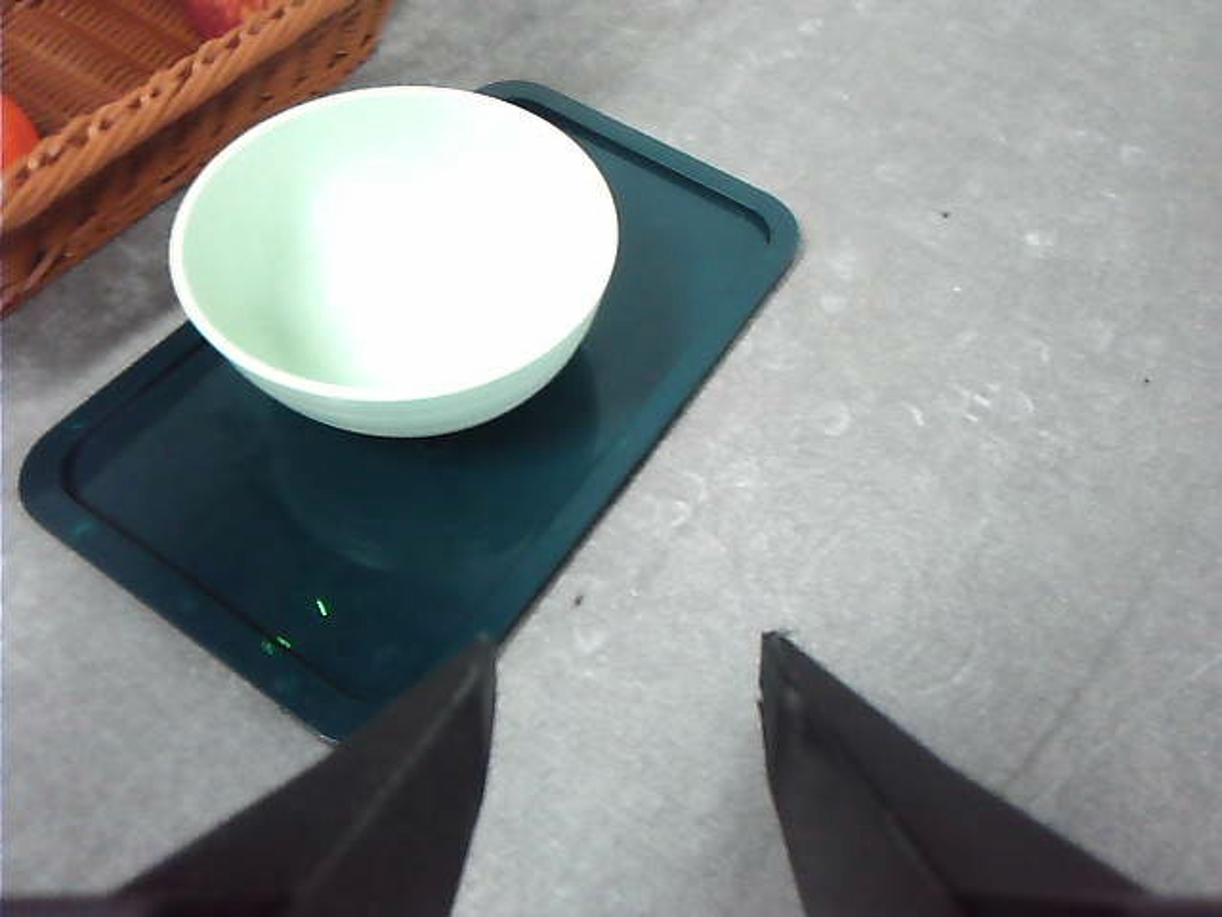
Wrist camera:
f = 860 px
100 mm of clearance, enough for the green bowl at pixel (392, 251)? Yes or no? no
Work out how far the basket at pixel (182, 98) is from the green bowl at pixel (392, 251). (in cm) approx. 8.3 cm
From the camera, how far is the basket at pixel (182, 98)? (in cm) approx. 29.5 cm
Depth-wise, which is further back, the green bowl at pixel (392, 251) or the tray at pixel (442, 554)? the green bowl
